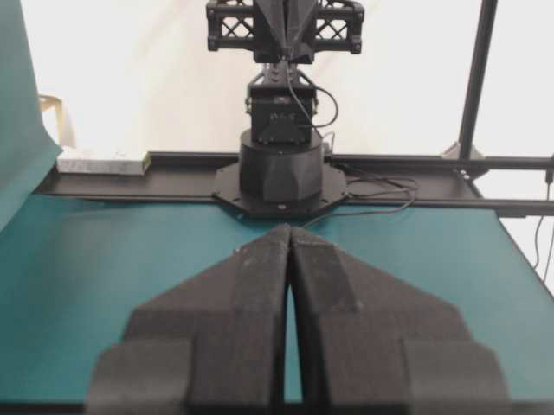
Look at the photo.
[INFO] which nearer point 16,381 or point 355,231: point 16,381
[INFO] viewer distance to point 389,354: 88 mm
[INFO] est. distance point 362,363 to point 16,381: 488 mm
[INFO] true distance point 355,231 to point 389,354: 609 mm
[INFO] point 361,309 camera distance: 95 mm
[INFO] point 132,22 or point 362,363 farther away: point 132,22
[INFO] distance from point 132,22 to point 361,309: 975 mm
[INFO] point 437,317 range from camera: 92 mm
